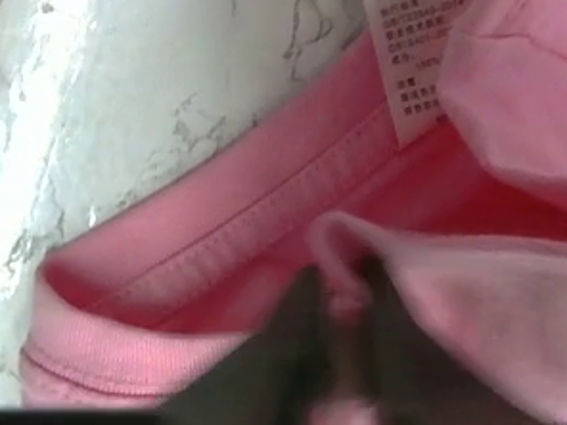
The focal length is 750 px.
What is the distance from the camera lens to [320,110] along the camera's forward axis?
0.163m

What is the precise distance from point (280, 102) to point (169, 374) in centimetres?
6.3

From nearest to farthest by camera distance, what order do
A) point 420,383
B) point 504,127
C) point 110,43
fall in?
point 420,383, point 504,127, point 110,43

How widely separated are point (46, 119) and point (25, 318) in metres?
0.049

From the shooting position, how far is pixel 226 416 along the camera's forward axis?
77mm

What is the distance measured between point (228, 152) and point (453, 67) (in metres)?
0.053

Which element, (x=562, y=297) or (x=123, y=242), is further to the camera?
(x=123, y=242)

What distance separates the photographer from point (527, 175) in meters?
0.135

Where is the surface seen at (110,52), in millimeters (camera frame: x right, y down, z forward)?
(-36, -33, 158)

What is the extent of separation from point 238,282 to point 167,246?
1.8 cm

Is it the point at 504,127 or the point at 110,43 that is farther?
the point at 110,43

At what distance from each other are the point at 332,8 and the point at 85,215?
7.1cm

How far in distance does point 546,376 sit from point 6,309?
4.76 inches

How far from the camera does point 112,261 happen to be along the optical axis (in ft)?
0.562

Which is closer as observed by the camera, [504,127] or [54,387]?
[504,127]

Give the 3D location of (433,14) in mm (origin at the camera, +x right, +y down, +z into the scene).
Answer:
(32, -42, 154)

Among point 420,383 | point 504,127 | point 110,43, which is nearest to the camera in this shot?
point 420,383

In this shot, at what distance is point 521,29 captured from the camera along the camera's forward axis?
14.3 cm

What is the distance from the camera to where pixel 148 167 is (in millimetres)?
168

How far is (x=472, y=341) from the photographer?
0.149 meters

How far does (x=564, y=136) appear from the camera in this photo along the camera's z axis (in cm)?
14.2

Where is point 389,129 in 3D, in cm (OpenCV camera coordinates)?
(2.3, -1.8, 16.3)

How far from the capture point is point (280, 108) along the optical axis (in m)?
0.164
